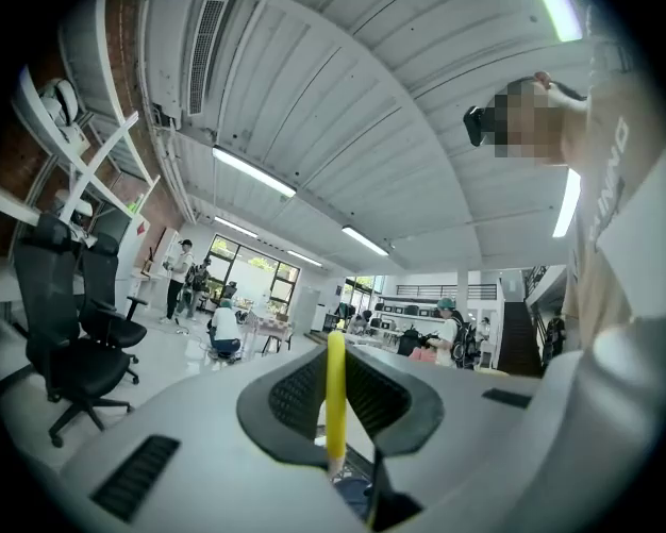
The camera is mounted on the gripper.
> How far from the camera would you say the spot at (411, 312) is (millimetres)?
In camera coordinates, the spot at (411, 312) has a depth of 3275 millimetres.
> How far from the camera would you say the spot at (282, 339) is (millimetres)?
In camera coordinates, the spot at (282, 339) has a depth of 2557 millimetres.
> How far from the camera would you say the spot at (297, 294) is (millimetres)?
In camera coordinates, the spot at (297, 294) has a depth of 5248 millimetres.
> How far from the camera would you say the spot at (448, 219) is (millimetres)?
In camera coordinates, the spot at (448, 219) has a depth of 2170 millimetres.
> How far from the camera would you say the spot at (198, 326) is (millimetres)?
In camera coordinates, the spot at (198, 326) has a depth of 2830 millimetres.
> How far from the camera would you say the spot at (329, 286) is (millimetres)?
In camera coordinates, the spot at (329, 286) has a depth of 5250 millimetres.
